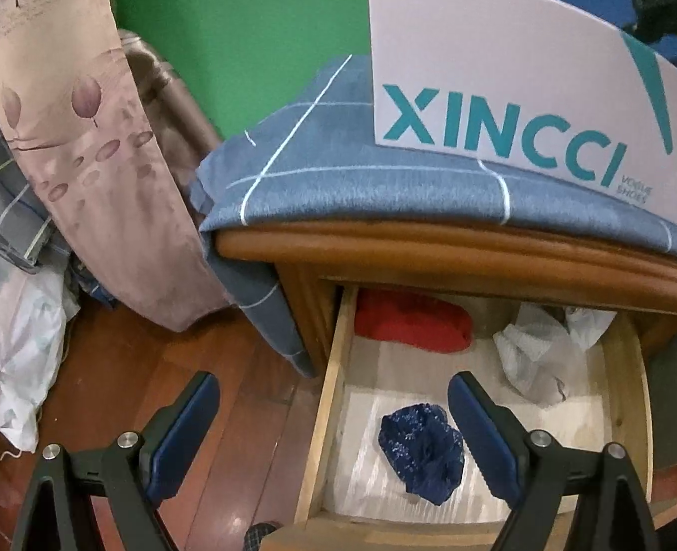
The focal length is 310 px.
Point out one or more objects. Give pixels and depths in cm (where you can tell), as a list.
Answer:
- patterned pillow (71, 115)
- blue checked cloth (316, 175): 15.6 cm
- wooden drawer (323, 415): 23.6 cm
- box (510, 75): 12.2 cm
- white crumpled bag (543, 350): 26.6 cm

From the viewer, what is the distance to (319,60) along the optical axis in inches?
17.27

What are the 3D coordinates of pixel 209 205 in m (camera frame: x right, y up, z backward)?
(-0.211, 0.116, -0.468)

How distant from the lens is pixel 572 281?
0.134 meters

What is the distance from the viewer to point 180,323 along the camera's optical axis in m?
0.620

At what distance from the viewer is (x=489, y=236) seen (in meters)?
0.137

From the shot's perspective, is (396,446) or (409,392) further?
(409,392)

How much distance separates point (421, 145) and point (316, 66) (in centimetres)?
40.1

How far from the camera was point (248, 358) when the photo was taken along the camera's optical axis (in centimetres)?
63.2

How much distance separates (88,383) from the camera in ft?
1.957

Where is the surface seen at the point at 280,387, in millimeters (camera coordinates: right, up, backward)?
(-116, -224, -587)

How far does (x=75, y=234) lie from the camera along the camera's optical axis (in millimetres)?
407

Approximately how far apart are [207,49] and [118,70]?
0.603ft

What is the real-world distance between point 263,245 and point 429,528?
26.8cm

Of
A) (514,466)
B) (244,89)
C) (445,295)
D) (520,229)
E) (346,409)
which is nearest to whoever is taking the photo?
(514,466)

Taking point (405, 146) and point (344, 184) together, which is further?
point (405, 146)

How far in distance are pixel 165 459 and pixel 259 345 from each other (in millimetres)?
611

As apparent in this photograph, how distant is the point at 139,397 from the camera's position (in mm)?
578
